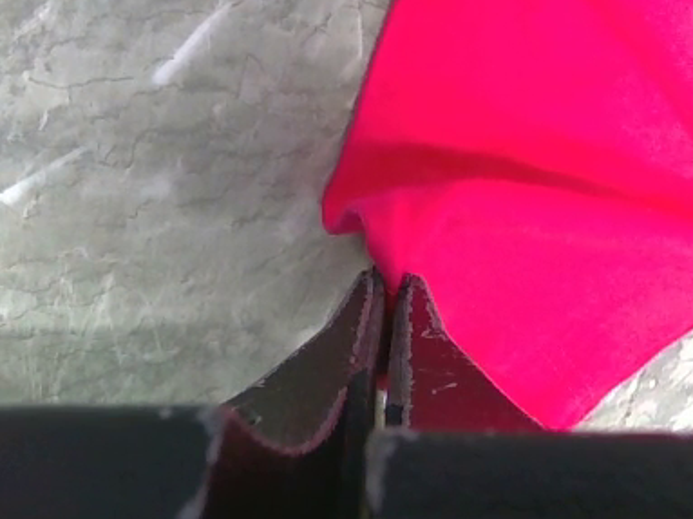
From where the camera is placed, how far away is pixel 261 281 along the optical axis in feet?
0.661

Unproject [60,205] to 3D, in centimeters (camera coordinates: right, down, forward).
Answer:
(-6.7, -1.3, 17.3)

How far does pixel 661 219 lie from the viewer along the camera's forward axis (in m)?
0.226

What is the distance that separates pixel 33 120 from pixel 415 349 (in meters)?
0.109

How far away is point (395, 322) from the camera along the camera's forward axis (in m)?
0.115

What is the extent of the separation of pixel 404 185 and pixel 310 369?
0.353 feet

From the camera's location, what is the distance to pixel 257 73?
0.173 metres

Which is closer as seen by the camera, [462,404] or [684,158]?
[462,404]

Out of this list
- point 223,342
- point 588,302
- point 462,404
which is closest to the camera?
point 462,404

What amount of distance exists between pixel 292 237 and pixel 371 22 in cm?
6.2

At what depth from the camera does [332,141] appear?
18.9 cm

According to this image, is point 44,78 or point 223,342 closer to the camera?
point 44,78

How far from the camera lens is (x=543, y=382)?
0.816 feet

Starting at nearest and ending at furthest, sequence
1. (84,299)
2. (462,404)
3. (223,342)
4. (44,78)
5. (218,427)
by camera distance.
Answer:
1. (218,427)
2. (462,404)
3. (44,78)
4. (84,299)
5. (223,342)

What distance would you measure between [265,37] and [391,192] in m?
0.053

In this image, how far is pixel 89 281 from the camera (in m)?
0.185

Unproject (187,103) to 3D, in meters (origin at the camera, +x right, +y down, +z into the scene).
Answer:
(-0.038, -0.037, 0.171)

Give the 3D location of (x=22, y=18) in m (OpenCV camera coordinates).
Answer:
(-0.068, -0.051, 0.152)

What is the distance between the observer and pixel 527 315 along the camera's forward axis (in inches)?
9.12

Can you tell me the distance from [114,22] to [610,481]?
154 mm

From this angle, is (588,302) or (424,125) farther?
(588,302)

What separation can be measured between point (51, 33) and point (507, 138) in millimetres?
118

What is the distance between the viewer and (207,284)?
0.196m
